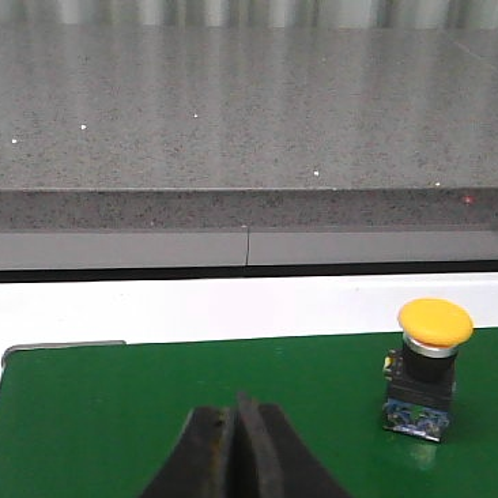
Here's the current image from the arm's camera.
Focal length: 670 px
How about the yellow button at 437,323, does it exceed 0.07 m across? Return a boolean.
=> false
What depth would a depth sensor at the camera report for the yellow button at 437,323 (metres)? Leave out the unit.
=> 0.350
